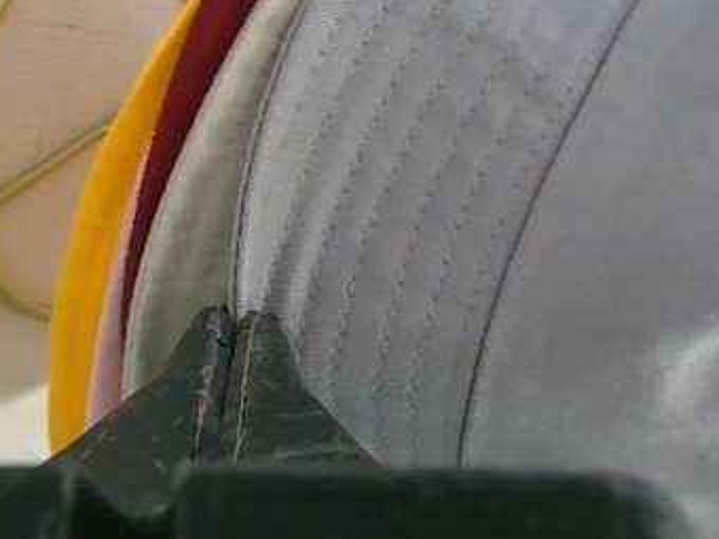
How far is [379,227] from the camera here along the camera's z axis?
161mm

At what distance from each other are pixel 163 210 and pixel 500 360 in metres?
0.072

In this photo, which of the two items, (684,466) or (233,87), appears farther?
(684,466)

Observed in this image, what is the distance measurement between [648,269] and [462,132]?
0.047 m

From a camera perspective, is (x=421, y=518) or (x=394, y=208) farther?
(x=394, y=208)

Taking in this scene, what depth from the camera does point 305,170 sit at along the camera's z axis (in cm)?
15.4

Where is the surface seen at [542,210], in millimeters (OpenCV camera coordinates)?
(37, -12, 173)

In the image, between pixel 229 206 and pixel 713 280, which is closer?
pixel 229 206

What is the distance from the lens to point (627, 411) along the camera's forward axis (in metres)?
0.173

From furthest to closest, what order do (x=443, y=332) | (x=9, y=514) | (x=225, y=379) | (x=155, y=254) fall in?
(x=443, y=332)
(x=155, y=254)
(x=225, y=379)
(x=9, y=514)

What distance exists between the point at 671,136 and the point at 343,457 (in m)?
0.128

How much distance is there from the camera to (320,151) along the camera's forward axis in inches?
6.11

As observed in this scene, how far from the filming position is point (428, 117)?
0.165 metres

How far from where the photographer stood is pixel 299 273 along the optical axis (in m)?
0.154

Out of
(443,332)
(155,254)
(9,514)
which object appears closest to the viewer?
(9,514)

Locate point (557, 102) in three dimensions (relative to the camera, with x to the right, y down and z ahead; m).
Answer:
(0.041, -0.035, 0.176)

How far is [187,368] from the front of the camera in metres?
0.110

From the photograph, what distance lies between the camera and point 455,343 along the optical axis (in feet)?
0.546

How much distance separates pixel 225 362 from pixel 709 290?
0.347 feet

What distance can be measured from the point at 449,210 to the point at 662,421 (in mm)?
61

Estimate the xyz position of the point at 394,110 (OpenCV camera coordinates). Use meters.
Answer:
(0.007, -0.031, 0.162)

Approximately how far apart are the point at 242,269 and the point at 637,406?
86mm

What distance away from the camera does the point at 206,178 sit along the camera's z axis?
146 mm
